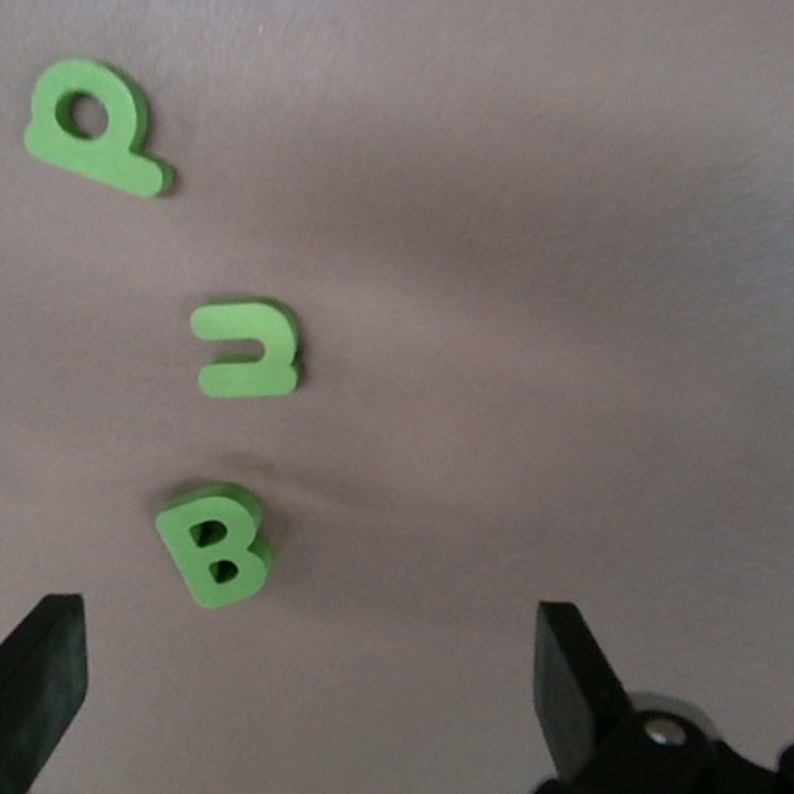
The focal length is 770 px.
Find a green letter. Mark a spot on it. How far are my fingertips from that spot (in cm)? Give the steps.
Where the fingertips would meet: at (311, 637), depth ≈ 16.4 cm
Green letter: at (210, 522), depth ≈ 20.4 cm
Ahead = object depth - fingertip depth = 20.4 - 16.4 = 4.0 cm
Right of the fingertips ≈ -3.0 cm
Down from the fingertips ≈ -1.6 cm
Total distance = √(ahead² + right² + down²) = √(4.0² + (-3.0)² + (-1.6)²) = 5.2 cm
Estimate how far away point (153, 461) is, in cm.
19.9
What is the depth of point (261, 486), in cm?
20.0
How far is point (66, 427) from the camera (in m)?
0.197
